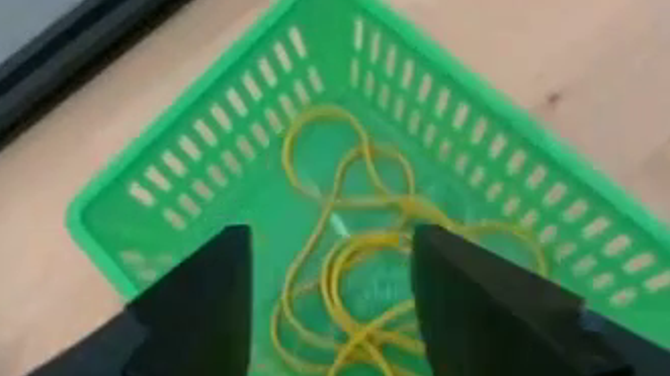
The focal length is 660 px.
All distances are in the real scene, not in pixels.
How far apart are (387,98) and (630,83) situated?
85 millimetres

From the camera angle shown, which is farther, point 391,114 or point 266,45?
point 391,114

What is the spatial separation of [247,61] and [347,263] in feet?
0.256

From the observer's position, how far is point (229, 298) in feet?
0.262

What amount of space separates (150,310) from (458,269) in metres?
0.040

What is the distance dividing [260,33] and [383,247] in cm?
8.6

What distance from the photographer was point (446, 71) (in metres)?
0.186

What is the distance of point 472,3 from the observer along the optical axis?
24.8 cm

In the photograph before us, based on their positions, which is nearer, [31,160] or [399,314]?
[399,314]

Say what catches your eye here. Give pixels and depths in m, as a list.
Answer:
- green basket [434, 85]: 0.197 m

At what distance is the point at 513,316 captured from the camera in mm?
75

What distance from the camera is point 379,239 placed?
229 mm

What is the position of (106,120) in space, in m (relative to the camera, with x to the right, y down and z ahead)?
(-0.092, -0.027, 0.254)

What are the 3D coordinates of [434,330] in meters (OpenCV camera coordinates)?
(0.014, 0.021, 0.099)

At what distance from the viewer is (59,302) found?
0.238m

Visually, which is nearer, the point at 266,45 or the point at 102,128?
the point at 266,45

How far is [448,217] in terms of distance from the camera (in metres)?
0.232

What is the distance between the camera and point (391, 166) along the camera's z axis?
238 millimetres
